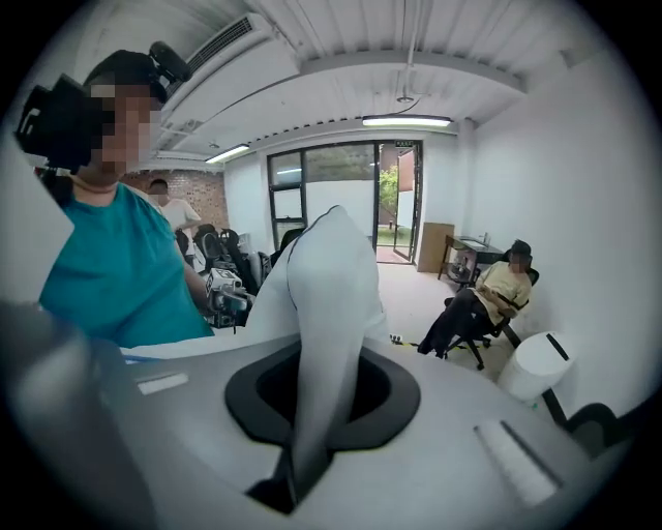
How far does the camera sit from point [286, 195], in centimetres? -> approximately 369.6 cm
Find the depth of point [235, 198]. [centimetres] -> approximately 374.6 cm
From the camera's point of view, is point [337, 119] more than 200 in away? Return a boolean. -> false
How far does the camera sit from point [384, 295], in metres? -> approximately 2.257 m
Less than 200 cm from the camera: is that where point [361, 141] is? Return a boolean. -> false
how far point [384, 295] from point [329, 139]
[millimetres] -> approximately 3175 mm
